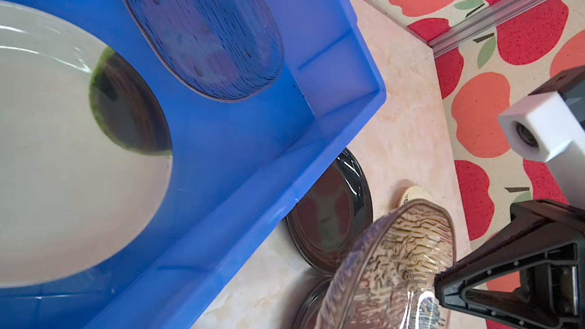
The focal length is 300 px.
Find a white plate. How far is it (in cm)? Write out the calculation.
Location: (30, 153)
Opposite edges: (30, 8), (30, 284)
Span in pixels = 284 - 8 = 276 px
True span: about 15.2 cm
Distance from the camera = focal length * true span / span in pixels = 300 * 15.2 / 276 = 16.5 cm
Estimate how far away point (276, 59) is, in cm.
32.2
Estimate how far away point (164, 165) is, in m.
0.22
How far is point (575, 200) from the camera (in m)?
0.19
